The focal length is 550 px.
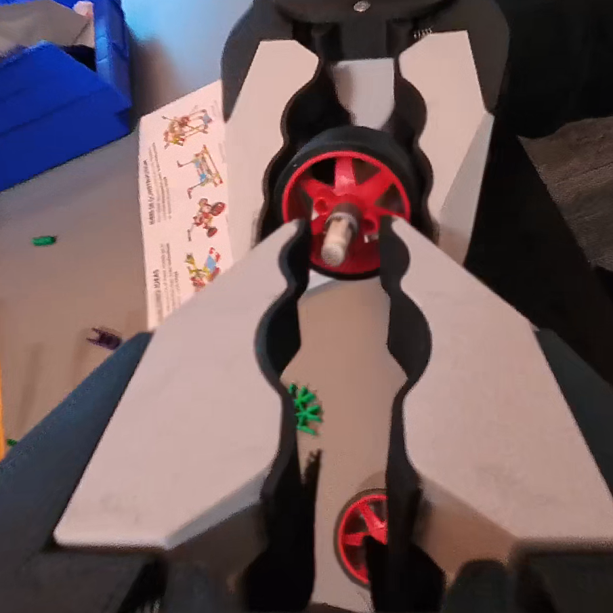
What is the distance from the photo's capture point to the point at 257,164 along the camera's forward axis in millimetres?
167

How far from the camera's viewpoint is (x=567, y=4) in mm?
294

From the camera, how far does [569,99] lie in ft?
1.030

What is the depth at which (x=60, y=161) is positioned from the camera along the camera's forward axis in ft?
1.581

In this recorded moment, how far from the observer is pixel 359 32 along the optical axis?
0.195 metres

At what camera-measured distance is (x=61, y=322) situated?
406mm

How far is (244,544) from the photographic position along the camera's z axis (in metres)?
0.073

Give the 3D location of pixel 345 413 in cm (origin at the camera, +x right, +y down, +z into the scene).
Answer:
(2.4, 5.7, 30.2)

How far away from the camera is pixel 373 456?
0.943 feet

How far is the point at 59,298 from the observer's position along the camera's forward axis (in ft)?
1.365
